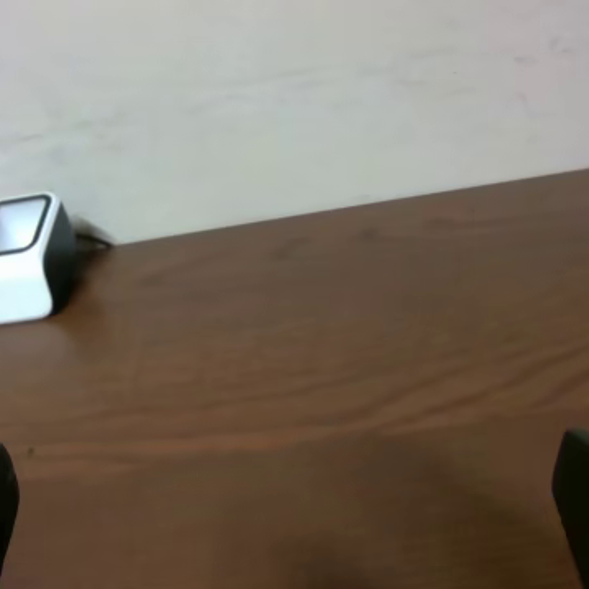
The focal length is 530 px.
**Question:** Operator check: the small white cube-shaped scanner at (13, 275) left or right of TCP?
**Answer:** Left.

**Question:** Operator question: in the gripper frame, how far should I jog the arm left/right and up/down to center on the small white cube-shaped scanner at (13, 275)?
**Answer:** Left: 23.5 cm / down: 11.2 cm.

